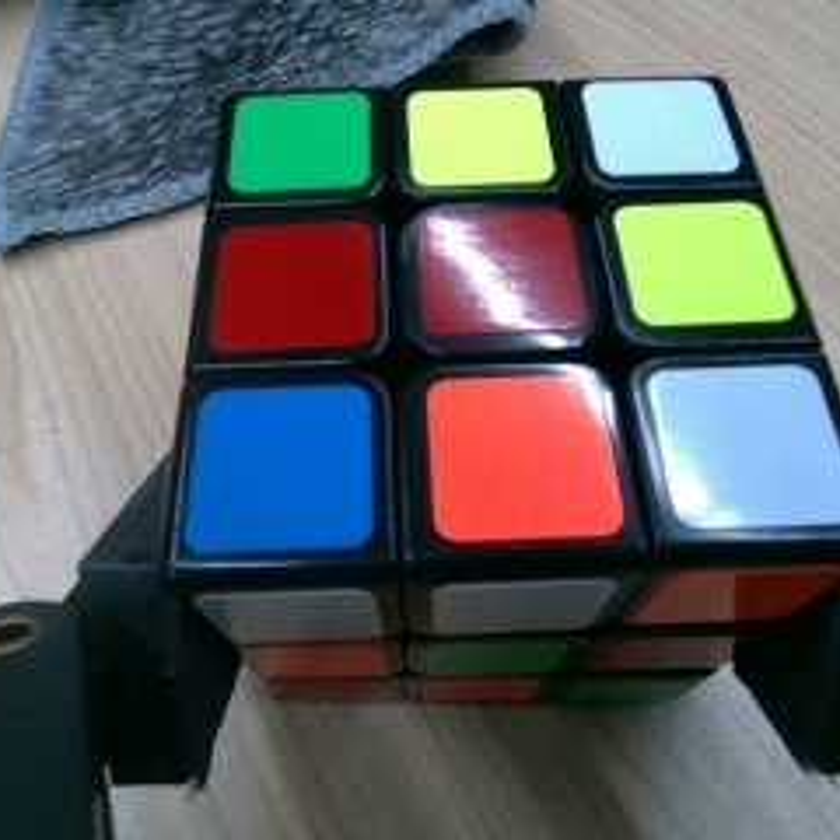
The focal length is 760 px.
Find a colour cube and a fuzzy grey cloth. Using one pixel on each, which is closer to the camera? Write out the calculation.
Colour cube: pixel (519, 495), depth ~ 6.3 cm
Fuzzy grey cloth: pixel (138, 61), depth ~ 16.6 cm
Depths: 6.3 < 16.6
Closer to the camera: colour cube
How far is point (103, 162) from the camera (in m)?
0.154
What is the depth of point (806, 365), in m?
0.069
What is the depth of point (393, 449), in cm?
6.6
